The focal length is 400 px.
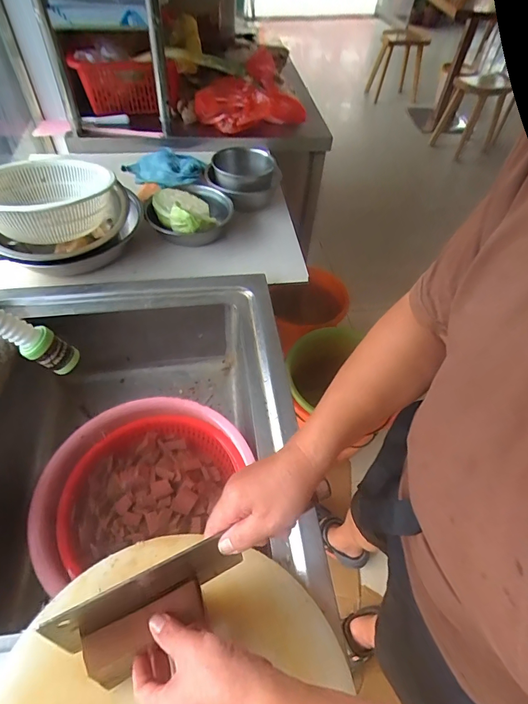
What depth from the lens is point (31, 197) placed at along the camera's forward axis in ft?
2.936

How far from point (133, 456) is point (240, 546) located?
0.389 m

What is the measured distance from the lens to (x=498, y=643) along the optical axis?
0.297 metres

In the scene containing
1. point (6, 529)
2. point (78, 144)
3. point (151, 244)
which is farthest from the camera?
point (78, 144)

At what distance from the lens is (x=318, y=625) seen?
457 millimetres

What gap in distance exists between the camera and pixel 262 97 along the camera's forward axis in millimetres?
1121

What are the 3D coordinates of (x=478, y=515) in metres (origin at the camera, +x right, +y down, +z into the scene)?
(0.153, 0.117, 0.284)

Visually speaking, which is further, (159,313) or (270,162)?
(270,162)

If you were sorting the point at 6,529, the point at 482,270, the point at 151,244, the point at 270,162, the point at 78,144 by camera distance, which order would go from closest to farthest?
the point at 482,270, the point at 6,529, the point at 151,244, the point at 270,162, the point at 78,144

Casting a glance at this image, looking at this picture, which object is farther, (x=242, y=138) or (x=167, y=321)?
(x=242, y=138)

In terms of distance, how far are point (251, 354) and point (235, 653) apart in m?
0.454

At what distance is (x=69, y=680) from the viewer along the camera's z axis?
403mm

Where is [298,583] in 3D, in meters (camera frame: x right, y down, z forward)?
(0.042, 0.280, 0.484)

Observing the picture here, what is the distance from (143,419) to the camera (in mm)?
721

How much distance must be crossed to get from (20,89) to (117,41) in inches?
13.55

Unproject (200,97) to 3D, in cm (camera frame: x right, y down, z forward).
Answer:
(-17.6, -70.5, 110.5)

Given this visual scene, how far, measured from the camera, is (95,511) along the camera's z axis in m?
0.632

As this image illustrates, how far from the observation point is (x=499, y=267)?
264 millimetres

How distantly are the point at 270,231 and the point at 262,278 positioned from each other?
190mm

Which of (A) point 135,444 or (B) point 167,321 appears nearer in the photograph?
(A) point 135,444

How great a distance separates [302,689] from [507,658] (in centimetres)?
15.3

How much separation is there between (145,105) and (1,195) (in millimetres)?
558

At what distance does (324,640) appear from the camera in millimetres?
448
